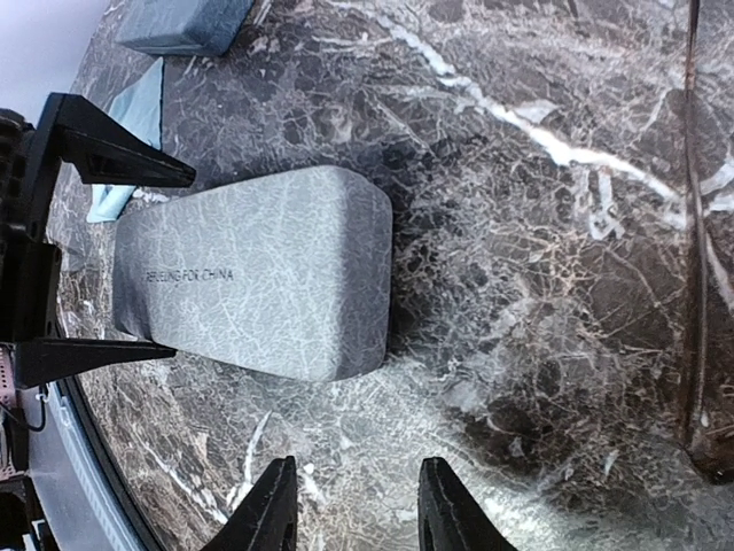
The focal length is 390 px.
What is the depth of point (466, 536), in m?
0.060
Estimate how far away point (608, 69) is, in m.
0.097
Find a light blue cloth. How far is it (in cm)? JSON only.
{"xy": [135, 108], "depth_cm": 27.1}
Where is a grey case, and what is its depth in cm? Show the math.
Pixel: (260, 274)
Endpoints: (249, 367), (254, 179)
Size in the image = √((254 − 249)² + (367 − 179)²) = 188 px
True size ≈ 6.3 cm
Distance = focal length × true size ÷ size in the image = 390 × 6.3 ÷ 188 = 13.1 cm
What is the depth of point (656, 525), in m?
0.080
